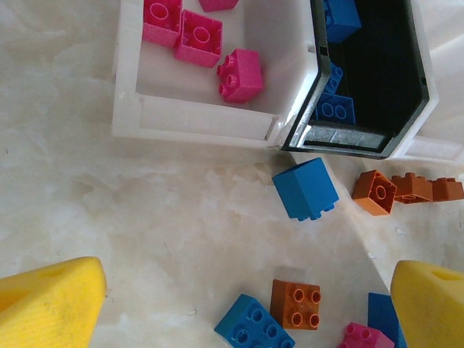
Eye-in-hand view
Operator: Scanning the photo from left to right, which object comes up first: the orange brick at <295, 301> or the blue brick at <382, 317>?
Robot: the orange brick
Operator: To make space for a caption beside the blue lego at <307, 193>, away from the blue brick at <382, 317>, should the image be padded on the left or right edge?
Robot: left
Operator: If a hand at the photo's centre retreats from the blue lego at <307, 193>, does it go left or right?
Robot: left
